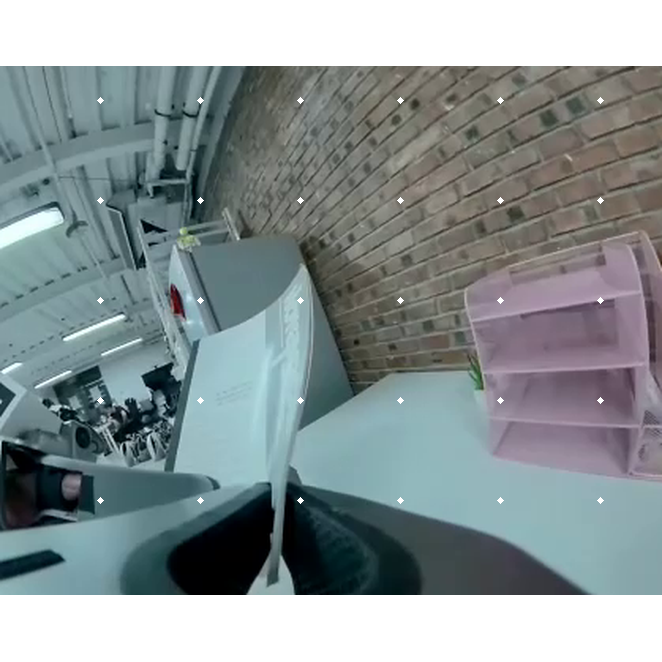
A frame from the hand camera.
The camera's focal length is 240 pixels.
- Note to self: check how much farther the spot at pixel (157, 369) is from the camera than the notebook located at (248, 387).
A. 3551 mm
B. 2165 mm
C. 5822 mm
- A. 3551 mm
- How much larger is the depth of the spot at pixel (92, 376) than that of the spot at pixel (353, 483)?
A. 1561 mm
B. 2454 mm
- B. 2454 mm
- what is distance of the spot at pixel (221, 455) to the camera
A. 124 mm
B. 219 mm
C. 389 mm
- A. 124 mm
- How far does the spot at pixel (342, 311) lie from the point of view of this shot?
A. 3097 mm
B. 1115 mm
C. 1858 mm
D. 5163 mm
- B. 1115 mm
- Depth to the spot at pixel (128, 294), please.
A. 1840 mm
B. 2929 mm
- B. 2929 mm
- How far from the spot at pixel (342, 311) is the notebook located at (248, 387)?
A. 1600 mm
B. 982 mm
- B. 982 mm
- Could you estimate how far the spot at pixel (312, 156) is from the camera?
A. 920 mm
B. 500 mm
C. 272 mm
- A. 920 mm
